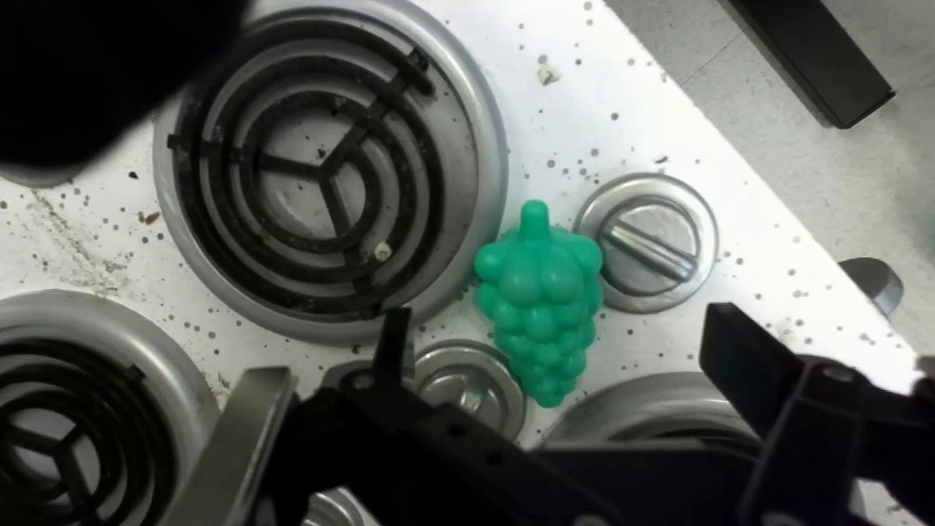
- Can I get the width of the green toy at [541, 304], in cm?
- 5.2 centimetres
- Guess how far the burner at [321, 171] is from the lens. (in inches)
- 8.0 inches
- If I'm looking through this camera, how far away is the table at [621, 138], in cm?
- 19.7 centimetres
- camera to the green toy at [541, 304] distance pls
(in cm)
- 18.1 centimetres
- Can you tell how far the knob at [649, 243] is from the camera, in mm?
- 196 millimetres
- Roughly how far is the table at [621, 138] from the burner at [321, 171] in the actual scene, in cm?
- 11.3 centimetres
